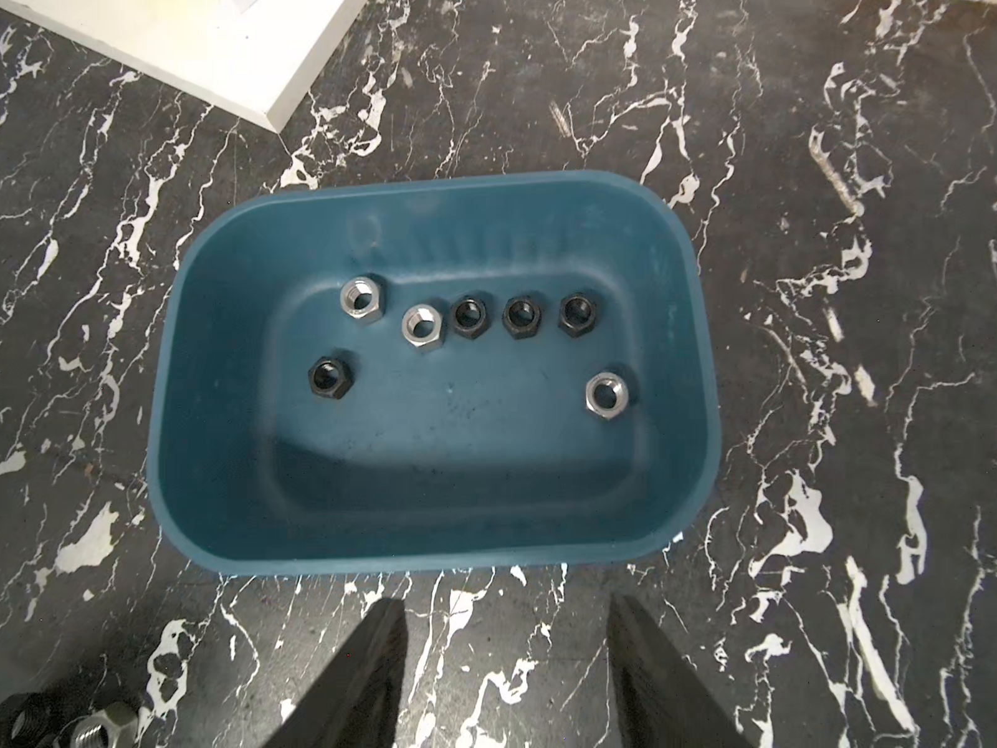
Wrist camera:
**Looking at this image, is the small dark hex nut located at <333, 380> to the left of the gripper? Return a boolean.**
true

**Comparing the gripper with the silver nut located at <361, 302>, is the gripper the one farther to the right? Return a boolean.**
true

